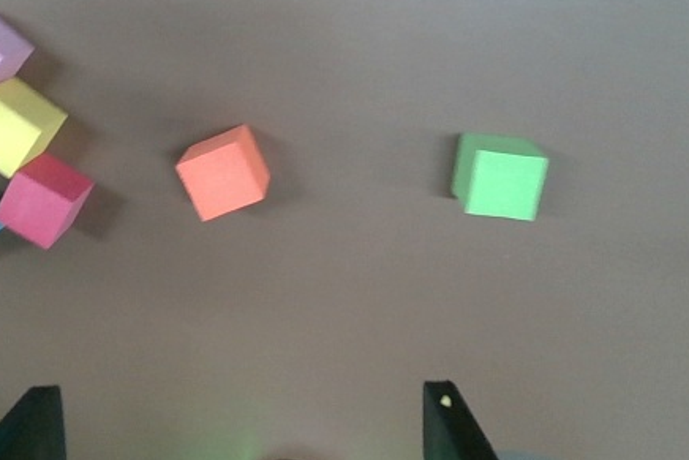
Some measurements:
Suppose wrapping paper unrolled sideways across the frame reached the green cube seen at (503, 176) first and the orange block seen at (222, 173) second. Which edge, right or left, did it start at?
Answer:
right
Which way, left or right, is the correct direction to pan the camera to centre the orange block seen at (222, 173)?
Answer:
left
